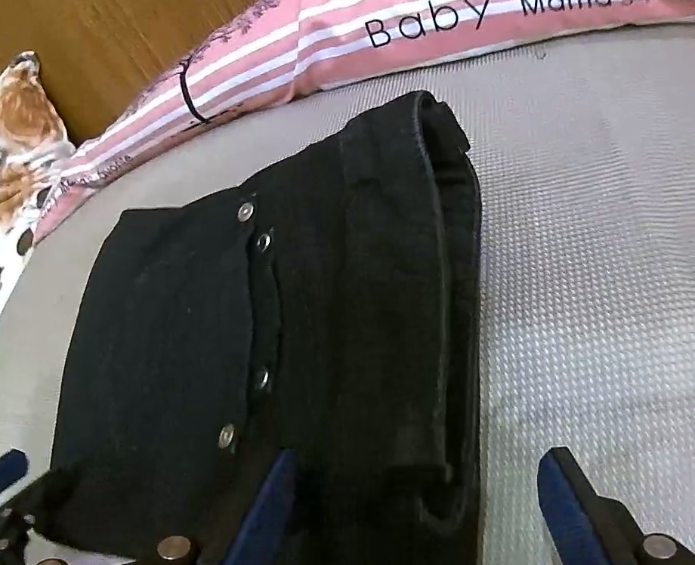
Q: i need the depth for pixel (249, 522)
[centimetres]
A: ~8.2 centimetres
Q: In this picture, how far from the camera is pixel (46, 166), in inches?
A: ~26.5 inches
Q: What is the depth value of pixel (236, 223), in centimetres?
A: ~23.1 centimetres
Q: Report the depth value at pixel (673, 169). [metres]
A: ~0.183 metres
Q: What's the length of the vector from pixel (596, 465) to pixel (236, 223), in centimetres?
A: ~19.3 centimetres
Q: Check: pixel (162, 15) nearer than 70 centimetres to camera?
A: yes
